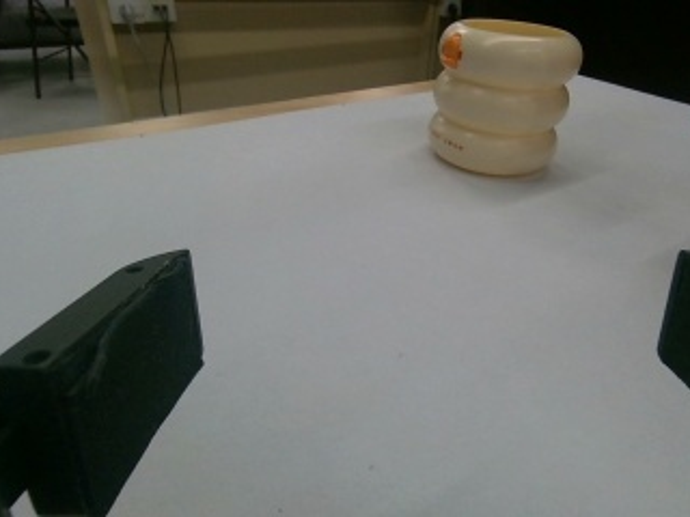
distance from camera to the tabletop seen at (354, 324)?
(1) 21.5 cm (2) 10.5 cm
1
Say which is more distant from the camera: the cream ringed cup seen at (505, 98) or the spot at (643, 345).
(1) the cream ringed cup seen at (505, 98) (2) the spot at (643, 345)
1
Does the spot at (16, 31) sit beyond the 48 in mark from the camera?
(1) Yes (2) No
1
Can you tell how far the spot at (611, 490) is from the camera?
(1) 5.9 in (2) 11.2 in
1
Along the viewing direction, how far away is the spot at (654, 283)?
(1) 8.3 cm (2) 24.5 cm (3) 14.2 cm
2
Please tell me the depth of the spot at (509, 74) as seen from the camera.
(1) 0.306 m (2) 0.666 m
1
